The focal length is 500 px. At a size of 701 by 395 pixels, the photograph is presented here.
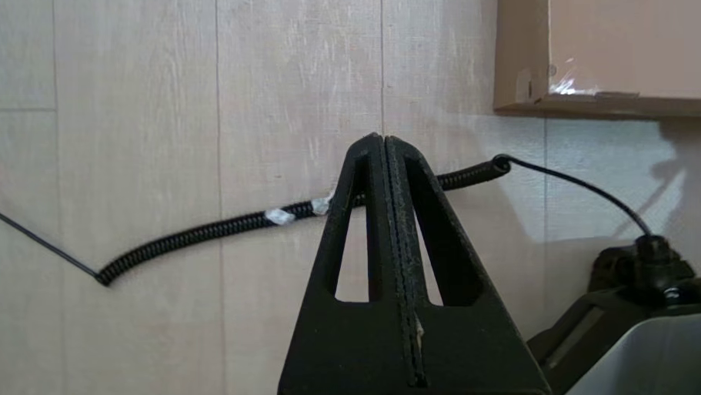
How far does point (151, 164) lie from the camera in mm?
627

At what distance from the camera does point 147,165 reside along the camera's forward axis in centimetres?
62.7

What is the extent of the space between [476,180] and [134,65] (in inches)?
17.55

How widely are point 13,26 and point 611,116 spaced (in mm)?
756

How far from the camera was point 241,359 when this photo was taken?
65.5cm

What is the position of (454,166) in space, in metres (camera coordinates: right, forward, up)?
(0.130, 0.623, 0.039)

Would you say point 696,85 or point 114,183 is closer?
point 696,85

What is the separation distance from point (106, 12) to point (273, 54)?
21.6 cm

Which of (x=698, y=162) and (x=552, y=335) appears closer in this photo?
(x=552, y=335)

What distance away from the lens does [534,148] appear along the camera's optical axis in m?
0.62

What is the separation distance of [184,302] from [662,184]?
626 mm

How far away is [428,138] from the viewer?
0.62 meters

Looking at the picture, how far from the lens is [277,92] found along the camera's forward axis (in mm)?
614

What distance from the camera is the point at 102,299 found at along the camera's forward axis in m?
0.65

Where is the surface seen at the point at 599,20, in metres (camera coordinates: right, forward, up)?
(0.238, 0.467, 0.169)

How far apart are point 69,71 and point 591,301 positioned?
0.65 meters

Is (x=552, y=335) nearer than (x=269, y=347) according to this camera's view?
Yes

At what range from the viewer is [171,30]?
0.60m

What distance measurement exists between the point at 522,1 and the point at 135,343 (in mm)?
632

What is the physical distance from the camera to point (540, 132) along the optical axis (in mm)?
617

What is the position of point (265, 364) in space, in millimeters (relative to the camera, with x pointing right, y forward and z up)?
(-110, 655, -218)
